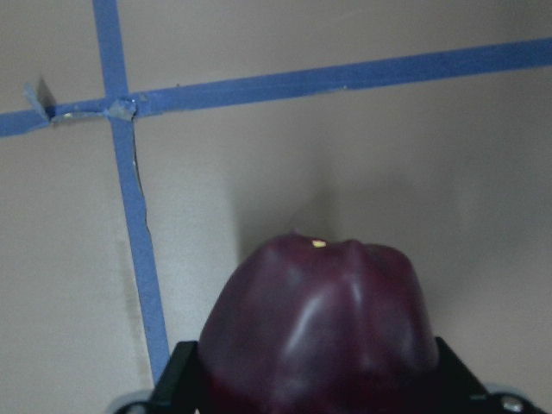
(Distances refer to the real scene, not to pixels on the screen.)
A straight line from point column 3, row 200 to point column 295, row 21 would be 5.9 inches long.
From where the picture was taken, point column 3, row 200 is about 7.1 inches away.
Point column 474, row 360 lies at a distance from point column 225, row 217 of about 4.8 inches.
From the viewpoint of this photo, point column 295, row 21 is 6.1 inches away.
The photo places point column 474, row 360 at a depth of 6.7 inches.
The distance from the camera to point column 214, row 148 comes out to 6.5 inches.
